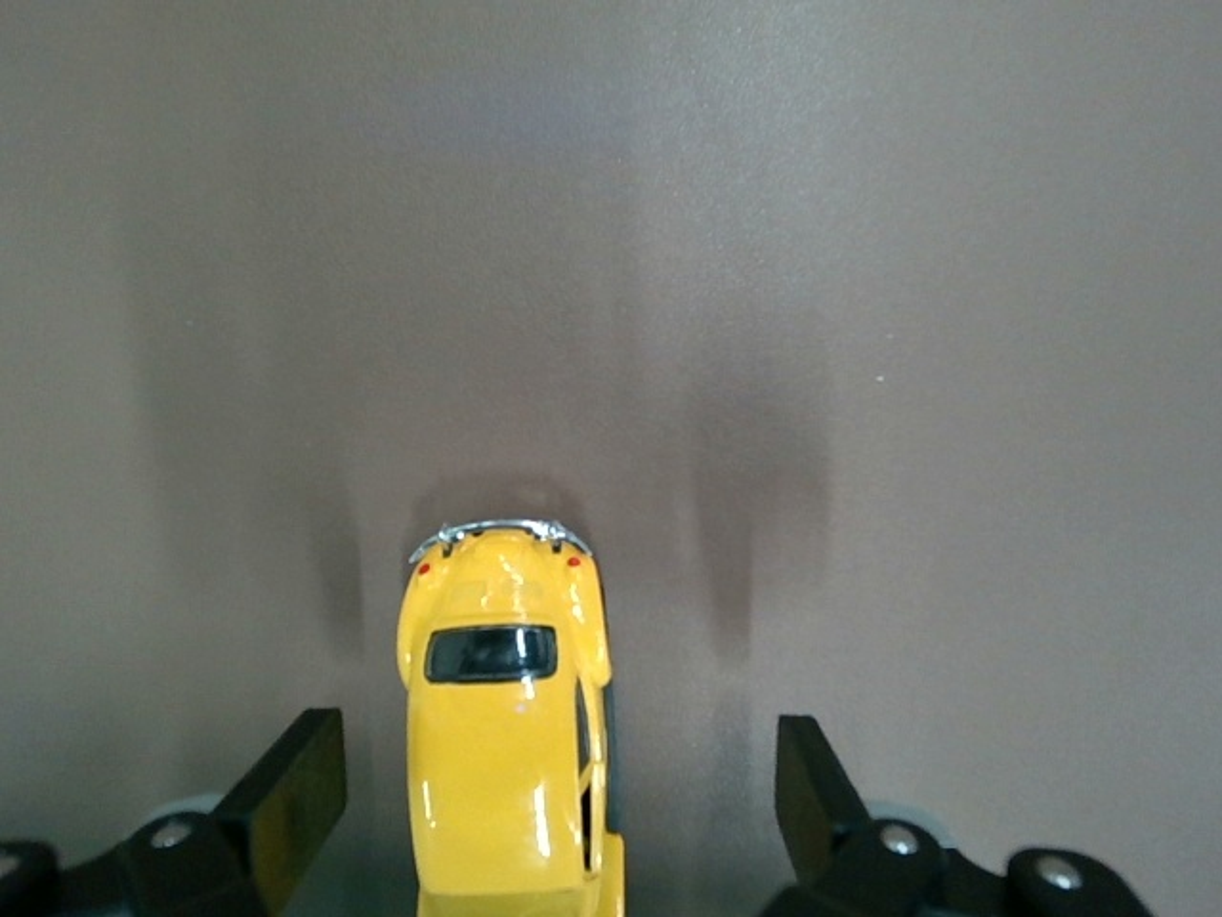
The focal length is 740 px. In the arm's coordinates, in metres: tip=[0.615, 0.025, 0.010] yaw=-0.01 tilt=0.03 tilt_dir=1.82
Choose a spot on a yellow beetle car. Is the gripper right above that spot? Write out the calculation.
Yellow beetle car: at (505, 738)
Going straight down, the gripper lands at: (566, 730)
Gap right in the image: about -0.011 m
Gap up in the image: about 0.005 m
Image right, in the arm's axes = (cos(yaw), sin(yaw)) = (cos(-0.01), sin(-0.01)) = (1.000, -0.010)
Image up, in the arm's axes = (-sin(yaw), cos(yaw)) = (0.010, 1.000)
Move = gap right * image right + gap up * image up = -0.011 * (1.000, -0.010) + 0.005 * (0.010, 1.000) = (-0.011, 0.005) m
Goal = tip + move = (0.615, 0.025) + (-0.011, 0.005) = (0.604, 0.030) m
Length of the move = sqrt((-0.011)^2 + 0.005^2) = 0.012 m
Lined up (within 0.02 m)? 0.012 < 0.02, so yes
